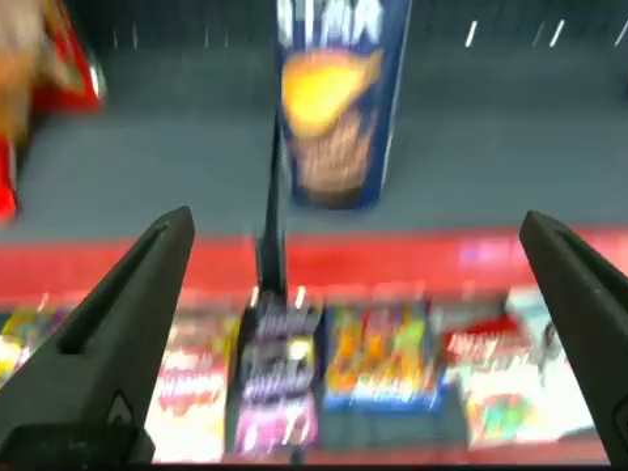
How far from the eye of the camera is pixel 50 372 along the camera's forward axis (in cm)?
7.5

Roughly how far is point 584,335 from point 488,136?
0.273 metres

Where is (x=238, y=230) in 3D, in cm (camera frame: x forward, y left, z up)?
(26.7, 4.6, 0.2)

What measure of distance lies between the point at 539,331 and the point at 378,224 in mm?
482

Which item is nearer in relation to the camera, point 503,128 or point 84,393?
point 84,393

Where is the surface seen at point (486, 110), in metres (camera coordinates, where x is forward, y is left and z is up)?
(0.367, -0.149, 0.107)

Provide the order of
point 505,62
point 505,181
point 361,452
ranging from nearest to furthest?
point 505,181 < point 505,62 < point 361,452

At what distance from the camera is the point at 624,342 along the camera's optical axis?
8.1cm

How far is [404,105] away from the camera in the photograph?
1.225ft

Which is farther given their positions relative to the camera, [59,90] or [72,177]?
[59,90]

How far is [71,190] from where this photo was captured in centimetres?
29.9

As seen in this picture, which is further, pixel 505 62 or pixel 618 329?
pixel 505 62

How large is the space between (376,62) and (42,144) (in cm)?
27.6

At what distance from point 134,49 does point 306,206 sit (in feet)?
1.053

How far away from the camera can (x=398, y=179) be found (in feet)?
0.976

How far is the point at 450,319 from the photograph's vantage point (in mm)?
662

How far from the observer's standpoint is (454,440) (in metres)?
0.559

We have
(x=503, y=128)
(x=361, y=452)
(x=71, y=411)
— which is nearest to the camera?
(x=71, y=411)

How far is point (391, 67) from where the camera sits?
0.209m

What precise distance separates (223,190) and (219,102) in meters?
0.120

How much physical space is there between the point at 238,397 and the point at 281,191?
40.4 cm

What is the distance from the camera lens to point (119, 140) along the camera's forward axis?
13.43 inches

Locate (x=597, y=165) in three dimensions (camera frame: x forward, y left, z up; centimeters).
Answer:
(30.8, -20.8, 5.1)
